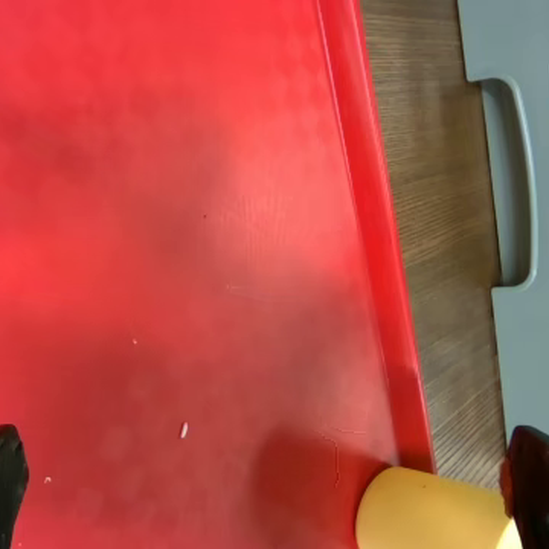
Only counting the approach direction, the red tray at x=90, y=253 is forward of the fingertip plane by 99 mm.
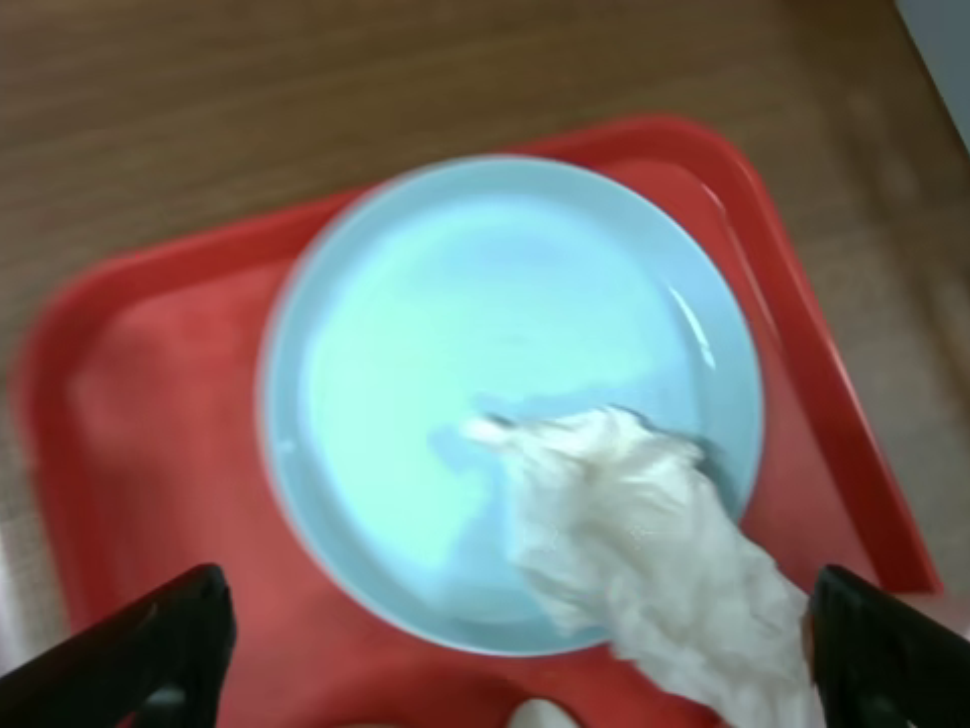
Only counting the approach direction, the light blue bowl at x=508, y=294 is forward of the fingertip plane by 182 mm.
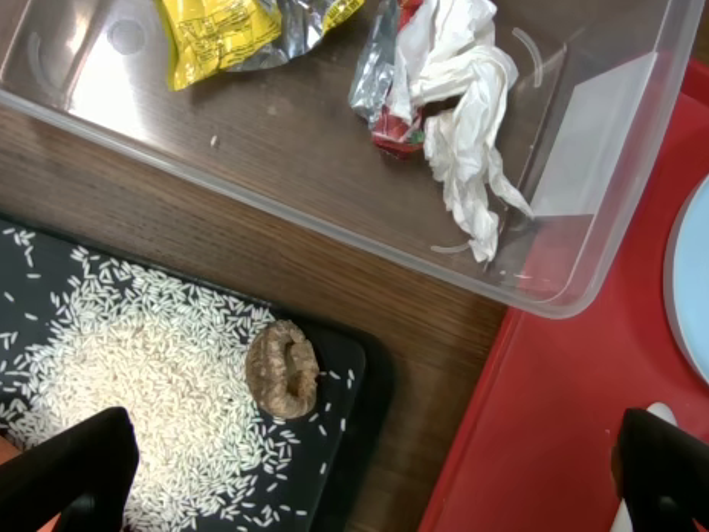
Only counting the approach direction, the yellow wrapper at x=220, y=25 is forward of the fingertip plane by 207 mm.
